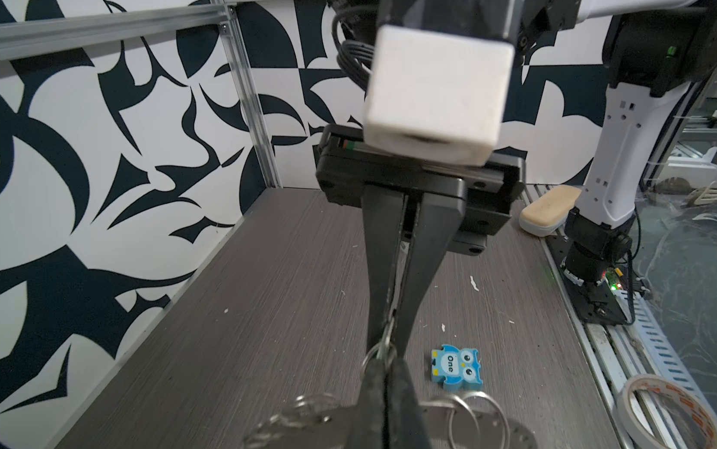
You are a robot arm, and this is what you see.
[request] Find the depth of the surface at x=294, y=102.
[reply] 30.4 in from the camera.
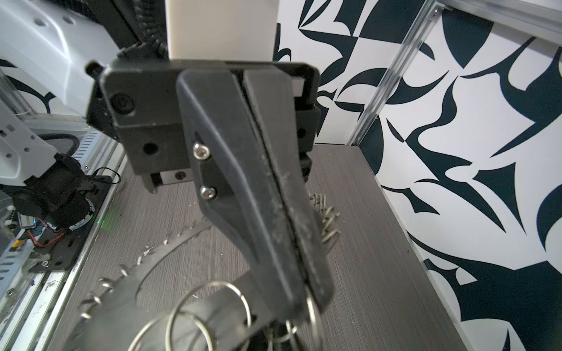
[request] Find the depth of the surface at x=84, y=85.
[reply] 6.2 in from the camera.
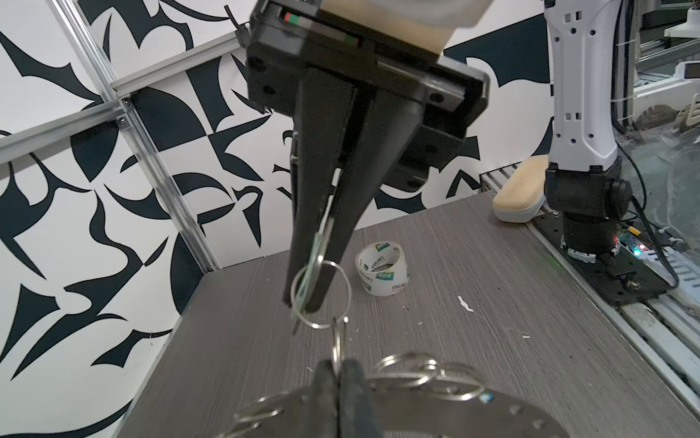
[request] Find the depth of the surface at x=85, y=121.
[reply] 23.0 in from the camera.
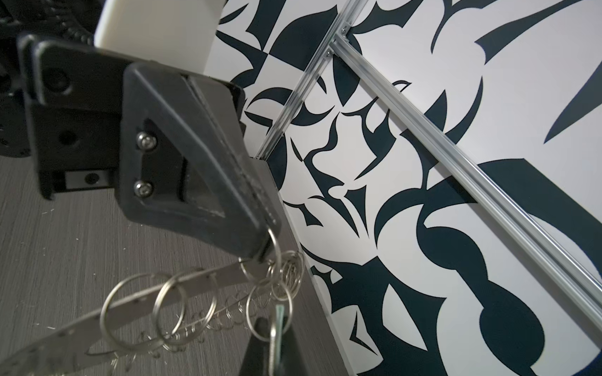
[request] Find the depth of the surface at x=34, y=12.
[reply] 4.3 in from the camera.
